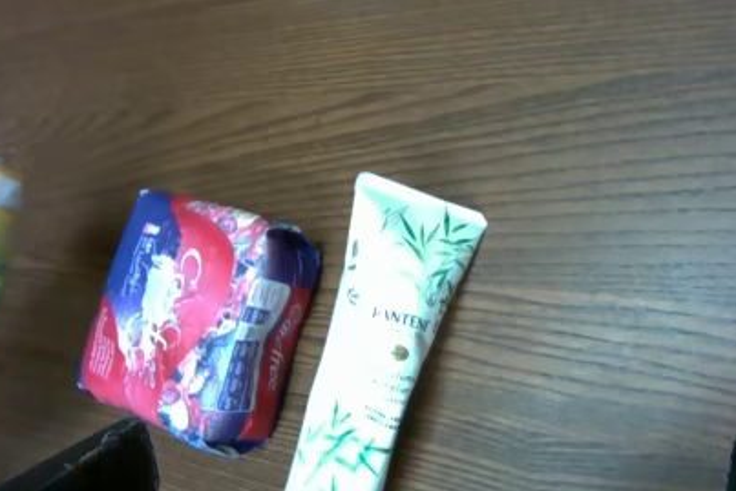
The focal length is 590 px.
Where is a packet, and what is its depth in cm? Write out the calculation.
Pixel: (214, 267)
Edge pixels: (167, 429), (233, 209)
Size in pixels = sqrt((233 - 167)^2 + (429 - 209)^2) = 230 px
Physical size ≈ 12.4 cm
Depth = focal length * physical size / size in pixels = 590 * 12.4 / 230 = 31.8 cm
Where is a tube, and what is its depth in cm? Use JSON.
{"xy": [413, 238], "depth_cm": 30.4}
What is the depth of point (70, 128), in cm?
49.6
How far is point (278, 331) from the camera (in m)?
0.342
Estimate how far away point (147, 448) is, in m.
0.095
